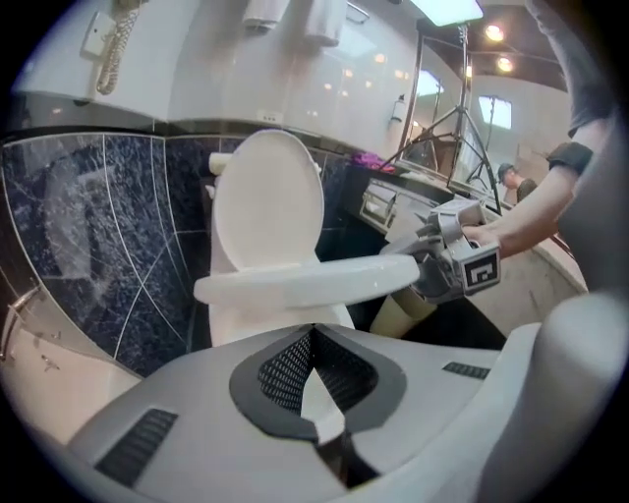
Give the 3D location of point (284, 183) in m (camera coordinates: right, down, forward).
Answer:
(-0.086, -0.211, 0.445)

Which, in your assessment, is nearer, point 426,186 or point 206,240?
point 426,186

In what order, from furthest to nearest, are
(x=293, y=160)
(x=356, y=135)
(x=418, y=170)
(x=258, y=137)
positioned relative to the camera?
(x=418, y=170) → (x=356, y=135) → (x=293, y=160) → (x=258, y=137)

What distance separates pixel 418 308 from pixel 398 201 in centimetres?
62.6

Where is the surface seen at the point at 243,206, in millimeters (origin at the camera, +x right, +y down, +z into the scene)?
(-206, -129, 416)

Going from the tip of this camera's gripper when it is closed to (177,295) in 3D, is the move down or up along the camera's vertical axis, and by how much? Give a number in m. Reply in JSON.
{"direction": "down", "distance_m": 0.152}

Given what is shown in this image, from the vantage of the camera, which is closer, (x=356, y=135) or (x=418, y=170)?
(x=356, y=135)

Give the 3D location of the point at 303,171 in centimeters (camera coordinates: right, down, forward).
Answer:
(-2.8, -25.6, 45.3)

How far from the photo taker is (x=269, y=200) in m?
0.446

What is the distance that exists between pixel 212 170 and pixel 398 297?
1.080 m

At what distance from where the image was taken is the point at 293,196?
1.548 ft

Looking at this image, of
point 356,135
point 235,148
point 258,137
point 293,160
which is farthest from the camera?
point 356,135

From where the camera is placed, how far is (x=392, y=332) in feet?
2.101

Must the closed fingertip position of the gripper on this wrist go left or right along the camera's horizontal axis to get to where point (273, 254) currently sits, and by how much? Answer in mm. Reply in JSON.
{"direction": "left", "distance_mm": 140}

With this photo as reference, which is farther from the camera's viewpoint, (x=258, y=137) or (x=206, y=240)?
(x=206, y=240)

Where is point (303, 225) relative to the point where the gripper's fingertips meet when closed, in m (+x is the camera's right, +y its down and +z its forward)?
(-0.038, -0.138, 0.407)

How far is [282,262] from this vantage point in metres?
0.528

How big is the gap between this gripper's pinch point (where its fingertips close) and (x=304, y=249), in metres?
0.441

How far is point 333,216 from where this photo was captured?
84.6cm

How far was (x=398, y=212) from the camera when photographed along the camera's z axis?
0.478 meters

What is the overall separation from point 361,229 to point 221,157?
883 millimetres

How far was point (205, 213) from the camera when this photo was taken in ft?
1.877

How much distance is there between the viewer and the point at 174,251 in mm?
531

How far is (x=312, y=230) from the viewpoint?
53.5 cm

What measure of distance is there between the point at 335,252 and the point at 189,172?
36.42 inches

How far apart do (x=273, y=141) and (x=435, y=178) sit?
93.6cm

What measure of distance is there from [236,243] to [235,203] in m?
0.122
